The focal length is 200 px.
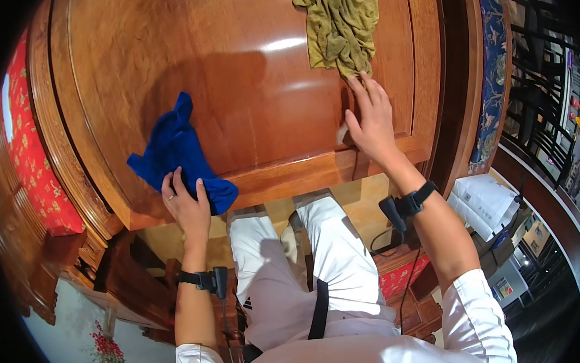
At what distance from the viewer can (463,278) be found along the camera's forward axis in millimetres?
187

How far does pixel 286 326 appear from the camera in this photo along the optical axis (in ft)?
1.315

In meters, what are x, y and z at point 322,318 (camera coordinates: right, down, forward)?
(0.069, 0.302, 0.370)

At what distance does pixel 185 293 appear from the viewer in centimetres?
30.0

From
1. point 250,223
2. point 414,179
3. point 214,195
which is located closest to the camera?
point 414,179

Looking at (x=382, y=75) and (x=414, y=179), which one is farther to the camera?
(x=382, y=75)

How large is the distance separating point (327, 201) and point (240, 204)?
28.1 cm

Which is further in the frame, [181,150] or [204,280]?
[181,150]

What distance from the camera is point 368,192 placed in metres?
1.273

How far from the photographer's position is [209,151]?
1.301 ft

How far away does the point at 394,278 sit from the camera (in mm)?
1252

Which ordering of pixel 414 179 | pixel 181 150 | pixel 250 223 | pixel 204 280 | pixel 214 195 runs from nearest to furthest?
pixel 414 179, pixel 204 280, pixel 181 150, pixel 214 195, pixel 250 223

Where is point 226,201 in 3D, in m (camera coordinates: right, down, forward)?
(-0.151, 0.047, 0.465)

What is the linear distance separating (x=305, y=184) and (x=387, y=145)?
22.6cm

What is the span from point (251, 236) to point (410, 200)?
0.485 m

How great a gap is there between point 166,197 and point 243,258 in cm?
30.3

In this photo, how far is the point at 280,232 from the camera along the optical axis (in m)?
1.297

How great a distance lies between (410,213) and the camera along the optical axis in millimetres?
288

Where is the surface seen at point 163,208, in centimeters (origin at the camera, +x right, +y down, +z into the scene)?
(-34.0, 7.4, 46.4)

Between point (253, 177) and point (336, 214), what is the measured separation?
0.949ft

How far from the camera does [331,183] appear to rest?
49.7 centimetres

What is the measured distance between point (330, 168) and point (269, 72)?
0.256 m

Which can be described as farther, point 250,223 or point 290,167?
point 250,223
